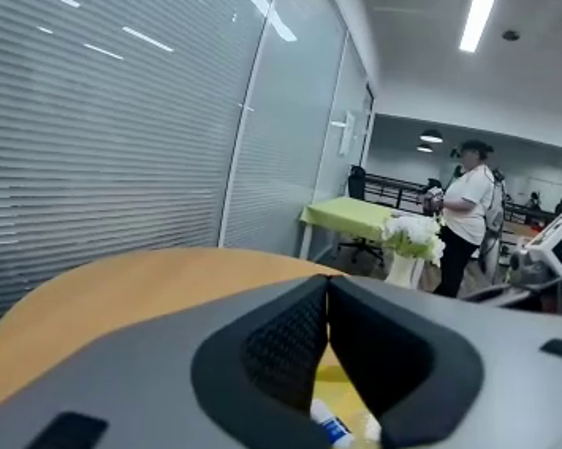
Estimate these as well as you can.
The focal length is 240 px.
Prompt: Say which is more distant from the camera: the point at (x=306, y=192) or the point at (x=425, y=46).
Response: point at (x=425, y=46)

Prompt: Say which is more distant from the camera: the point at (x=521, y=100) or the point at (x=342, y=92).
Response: point at (x=521, y=100)

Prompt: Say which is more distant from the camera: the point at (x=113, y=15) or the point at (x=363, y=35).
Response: point at (x=363, y=35)

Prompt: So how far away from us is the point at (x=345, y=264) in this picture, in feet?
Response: 9.1

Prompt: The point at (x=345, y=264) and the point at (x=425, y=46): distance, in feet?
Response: 12.3

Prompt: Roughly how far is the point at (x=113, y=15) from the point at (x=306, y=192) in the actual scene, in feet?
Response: 5.3

